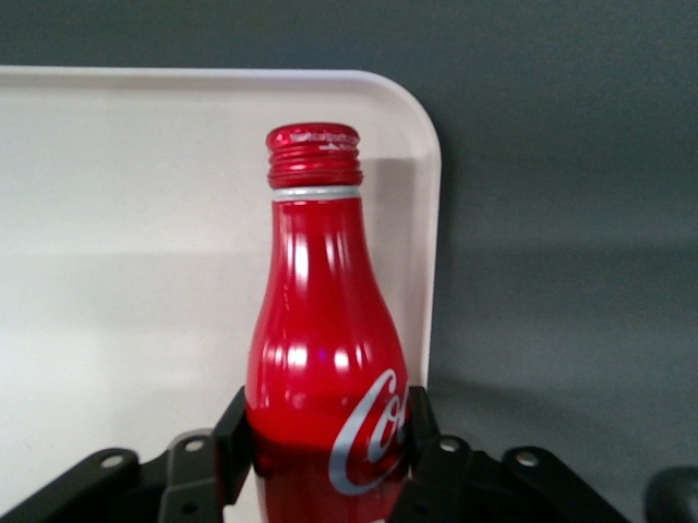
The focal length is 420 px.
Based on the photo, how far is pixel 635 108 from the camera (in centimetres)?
16.5

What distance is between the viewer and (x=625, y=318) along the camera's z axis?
0.172 m

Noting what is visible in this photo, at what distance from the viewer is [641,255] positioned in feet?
0.556

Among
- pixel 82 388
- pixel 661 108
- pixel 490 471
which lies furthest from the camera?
pixel 82 388

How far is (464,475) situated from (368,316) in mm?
48

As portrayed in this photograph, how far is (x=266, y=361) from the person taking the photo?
4.83 inches

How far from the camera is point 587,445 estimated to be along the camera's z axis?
177 mm

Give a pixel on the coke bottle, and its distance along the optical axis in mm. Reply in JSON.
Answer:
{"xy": [324, 360], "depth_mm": 118}

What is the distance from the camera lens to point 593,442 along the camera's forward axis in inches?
6.96

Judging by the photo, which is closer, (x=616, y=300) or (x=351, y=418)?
(x=351, y=418)

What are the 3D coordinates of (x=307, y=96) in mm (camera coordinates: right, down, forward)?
(-19, -69, 173)

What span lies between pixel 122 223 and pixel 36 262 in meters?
0.045

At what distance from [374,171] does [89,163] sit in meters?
0.125

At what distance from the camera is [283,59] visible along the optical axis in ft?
0.569

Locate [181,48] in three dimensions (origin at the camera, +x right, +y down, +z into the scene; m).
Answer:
(-0.073, -0.091, 0.177)

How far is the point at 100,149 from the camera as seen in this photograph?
0.182 metres

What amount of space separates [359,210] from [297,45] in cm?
9.1

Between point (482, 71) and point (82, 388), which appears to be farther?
point (82, 388)
